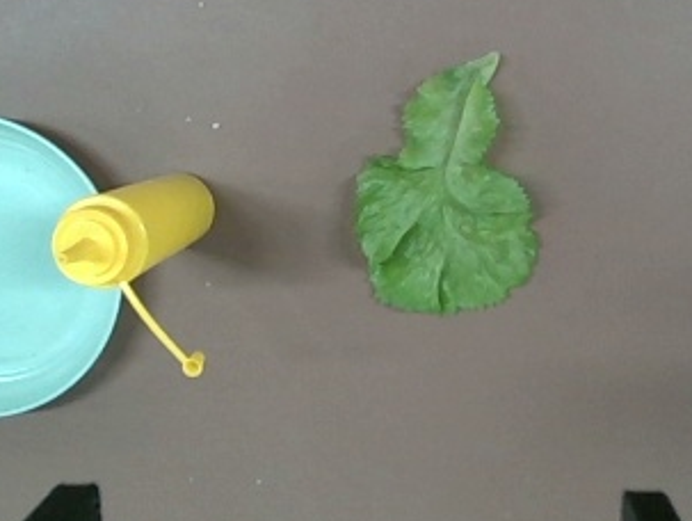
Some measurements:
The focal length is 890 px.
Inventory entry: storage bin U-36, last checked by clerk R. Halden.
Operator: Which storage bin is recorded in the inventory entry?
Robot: Storage bin U-36.
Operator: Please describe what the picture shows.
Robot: The picture shows a yellow squeeze bottle resting partly on a turquoise plate, with a green leaf lying to the right on a greyish-brown surface.
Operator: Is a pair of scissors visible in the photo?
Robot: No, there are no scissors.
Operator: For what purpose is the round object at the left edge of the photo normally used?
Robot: It is a plate, which is normally used for serving or holding food.
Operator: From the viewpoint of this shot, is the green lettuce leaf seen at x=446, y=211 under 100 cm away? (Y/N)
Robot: Y
